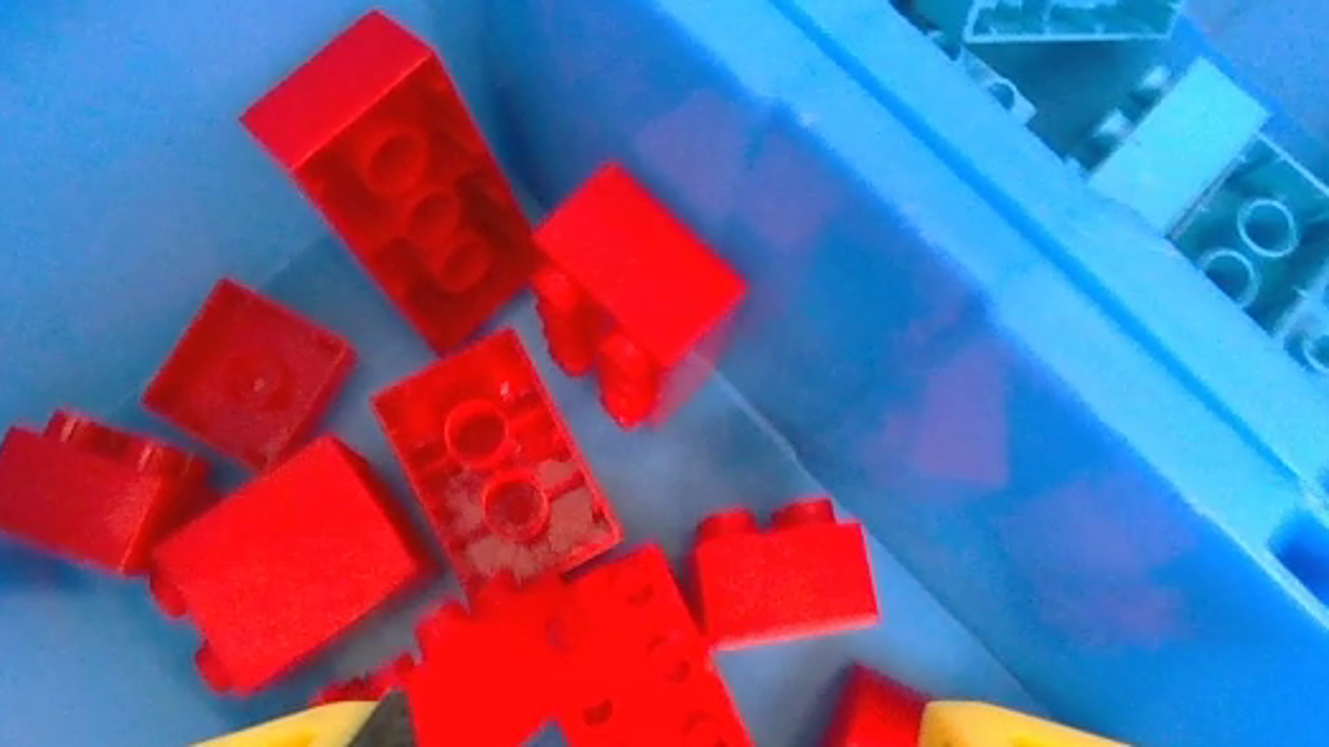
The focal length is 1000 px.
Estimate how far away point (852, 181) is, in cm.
12.1
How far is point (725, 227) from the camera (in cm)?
15.9
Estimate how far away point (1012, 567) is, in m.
0.170
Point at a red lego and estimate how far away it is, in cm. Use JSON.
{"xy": [369, 125], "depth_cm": 16.8}
